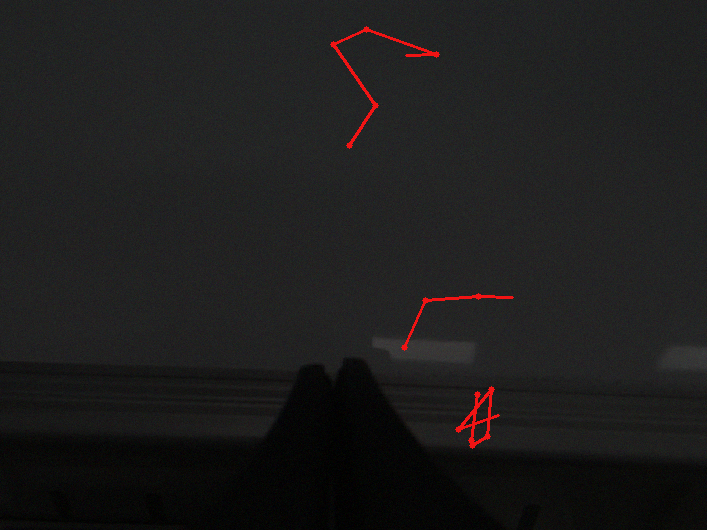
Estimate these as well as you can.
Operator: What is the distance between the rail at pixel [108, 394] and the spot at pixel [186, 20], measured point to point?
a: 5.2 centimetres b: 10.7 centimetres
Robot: b
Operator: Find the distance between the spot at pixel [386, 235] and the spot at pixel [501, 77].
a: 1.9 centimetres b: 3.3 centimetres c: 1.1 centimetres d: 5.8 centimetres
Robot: d
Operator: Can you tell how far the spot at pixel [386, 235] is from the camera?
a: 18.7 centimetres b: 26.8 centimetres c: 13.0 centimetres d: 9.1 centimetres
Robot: a
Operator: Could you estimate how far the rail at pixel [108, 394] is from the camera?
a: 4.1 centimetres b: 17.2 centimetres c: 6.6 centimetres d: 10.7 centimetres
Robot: b
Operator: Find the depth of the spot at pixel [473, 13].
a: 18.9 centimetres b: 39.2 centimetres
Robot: a
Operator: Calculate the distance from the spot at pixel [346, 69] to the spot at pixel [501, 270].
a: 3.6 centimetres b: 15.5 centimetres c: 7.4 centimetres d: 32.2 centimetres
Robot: c
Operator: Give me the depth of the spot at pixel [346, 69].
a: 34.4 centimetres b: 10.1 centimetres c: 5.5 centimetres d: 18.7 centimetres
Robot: d
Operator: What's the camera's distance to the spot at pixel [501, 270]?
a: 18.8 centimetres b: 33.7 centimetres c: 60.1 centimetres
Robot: a
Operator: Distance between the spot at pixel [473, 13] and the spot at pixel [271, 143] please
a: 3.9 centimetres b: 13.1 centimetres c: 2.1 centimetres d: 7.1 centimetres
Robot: d
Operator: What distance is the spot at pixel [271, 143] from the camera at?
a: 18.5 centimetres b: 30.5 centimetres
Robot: a
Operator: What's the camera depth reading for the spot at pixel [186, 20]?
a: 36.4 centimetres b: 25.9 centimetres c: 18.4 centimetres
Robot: c
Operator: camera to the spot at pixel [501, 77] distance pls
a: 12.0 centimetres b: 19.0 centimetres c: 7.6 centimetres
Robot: b
